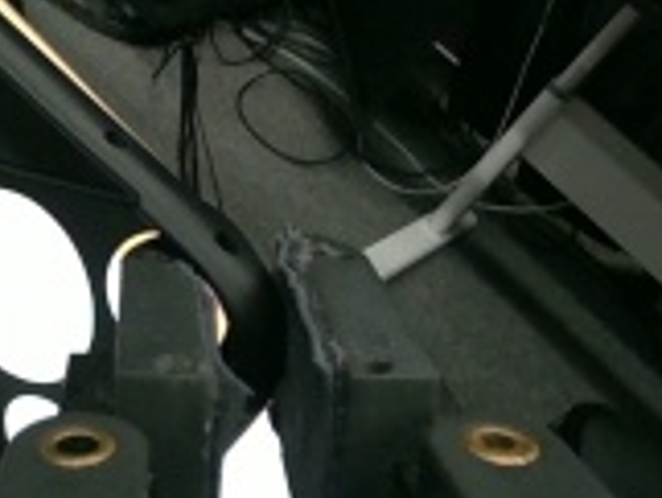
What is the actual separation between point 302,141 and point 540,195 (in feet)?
1.621

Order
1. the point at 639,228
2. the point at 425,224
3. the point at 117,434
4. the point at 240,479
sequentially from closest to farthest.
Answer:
the point at 117,434, the point at 240,479, the point at 639,228, the point at 425,224

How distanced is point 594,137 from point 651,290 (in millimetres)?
553

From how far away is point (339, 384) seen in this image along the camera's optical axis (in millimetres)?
79

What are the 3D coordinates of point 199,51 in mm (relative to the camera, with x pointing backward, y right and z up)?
(-1863, -279, 416)

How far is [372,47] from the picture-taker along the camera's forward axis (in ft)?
6.508

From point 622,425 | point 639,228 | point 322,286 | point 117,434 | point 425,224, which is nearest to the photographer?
point 117,434

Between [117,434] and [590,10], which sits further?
[590,10]

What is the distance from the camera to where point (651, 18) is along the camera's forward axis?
973mm

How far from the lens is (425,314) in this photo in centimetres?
168.9

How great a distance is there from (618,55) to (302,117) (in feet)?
2.033

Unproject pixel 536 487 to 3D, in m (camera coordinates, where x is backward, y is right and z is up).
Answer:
(-0.069, 0.015, -0.018)

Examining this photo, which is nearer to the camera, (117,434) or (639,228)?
(117,434)

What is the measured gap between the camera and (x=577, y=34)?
1736 millimetres

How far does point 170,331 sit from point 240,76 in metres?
1.862

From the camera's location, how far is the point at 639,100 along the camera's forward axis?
5.481 ft

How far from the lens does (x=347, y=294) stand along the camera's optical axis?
9.2cm

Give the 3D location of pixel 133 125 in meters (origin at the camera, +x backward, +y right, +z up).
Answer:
(-1.587, -0.359, 0.224)

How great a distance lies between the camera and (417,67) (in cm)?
214.1

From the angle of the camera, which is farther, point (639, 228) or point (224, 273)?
point (639, 228)

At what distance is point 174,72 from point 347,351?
1.745 metres

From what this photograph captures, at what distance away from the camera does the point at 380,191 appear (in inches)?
74.13

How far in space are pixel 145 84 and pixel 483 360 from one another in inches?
31.81
